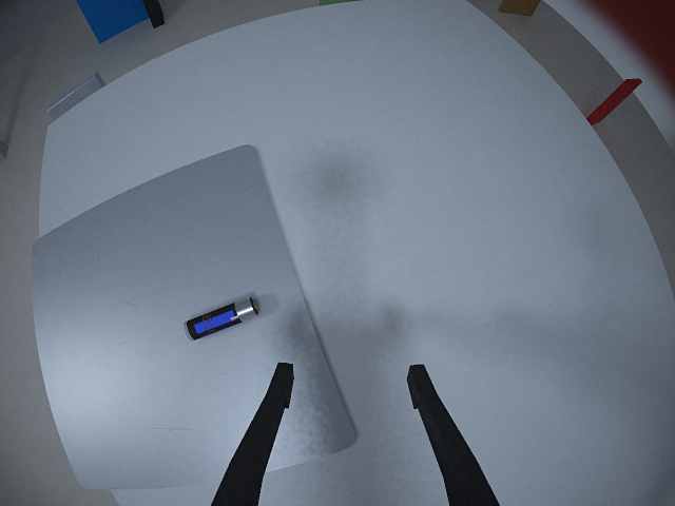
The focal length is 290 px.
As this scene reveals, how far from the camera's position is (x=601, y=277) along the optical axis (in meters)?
0.288

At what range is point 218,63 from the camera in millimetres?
336

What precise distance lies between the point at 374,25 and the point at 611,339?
59.3cm

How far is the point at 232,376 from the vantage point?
0.231 meters

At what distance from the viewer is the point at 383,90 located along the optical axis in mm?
335

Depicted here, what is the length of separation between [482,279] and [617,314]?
254mm

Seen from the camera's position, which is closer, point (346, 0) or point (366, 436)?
point (366, 436)

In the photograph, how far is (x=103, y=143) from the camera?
0.290 meters

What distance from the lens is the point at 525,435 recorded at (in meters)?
0.230

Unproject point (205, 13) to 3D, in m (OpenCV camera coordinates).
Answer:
(-0.972, -1.763, 1.505)

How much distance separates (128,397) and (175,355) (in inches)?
3.00

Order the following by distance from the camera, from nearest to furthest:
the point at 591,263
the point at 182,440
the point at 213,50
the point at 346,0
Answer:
the point at 182,440 < the point at 591,263 < the point at 213,50 < the point at 346,0

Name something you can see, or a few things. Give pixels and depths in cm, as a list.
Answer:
- battery (220, 318): 22.7 cm

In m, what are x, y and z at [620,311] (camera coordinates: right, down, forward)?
(0.404, 0.084, 0.277)

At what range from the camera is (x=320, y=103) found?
321 mm

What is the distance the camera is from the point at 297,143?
11.88 inches

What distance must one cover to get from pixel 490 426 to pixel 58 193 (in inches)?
23.29

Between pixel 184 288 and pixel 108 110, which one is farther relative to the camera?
pixel 108 110
